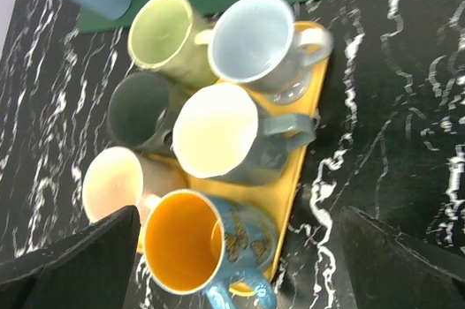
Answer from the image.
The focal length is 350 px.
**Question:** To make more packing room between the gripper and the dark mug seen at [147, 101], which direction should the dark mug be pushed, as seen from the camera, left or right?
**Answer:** left

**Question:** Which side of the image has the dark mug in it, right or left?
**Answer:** left

